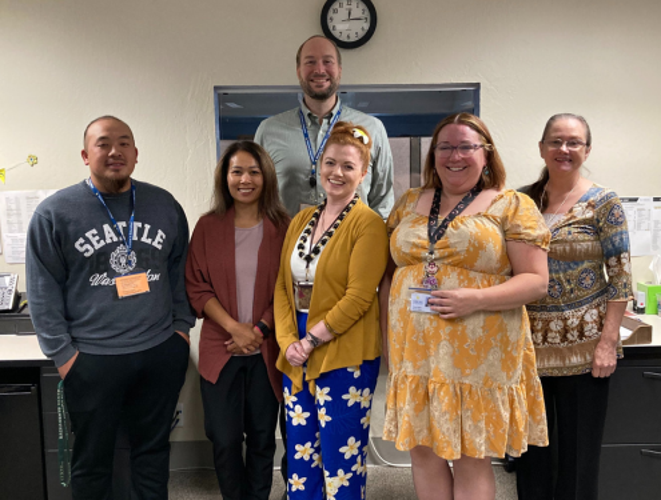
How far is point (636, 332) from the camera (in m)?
2.035
